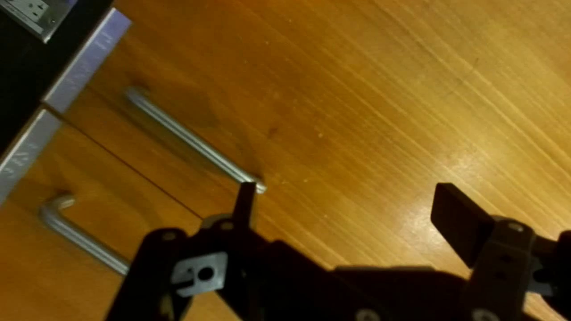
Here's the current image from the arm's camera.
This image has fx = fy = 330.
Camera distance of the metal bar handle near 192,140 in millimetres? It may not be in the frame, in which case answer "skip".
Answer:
219
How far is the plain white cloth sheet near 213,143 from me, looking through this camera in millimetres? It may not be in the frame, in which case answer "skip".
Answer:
skip
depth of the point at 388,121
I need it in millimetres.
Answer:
226
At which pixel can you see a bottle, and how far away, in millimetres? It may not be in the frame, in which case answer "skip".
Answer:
skip
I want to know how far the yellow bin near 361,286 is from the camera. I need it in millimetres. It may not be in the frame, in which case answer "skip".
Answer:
skip
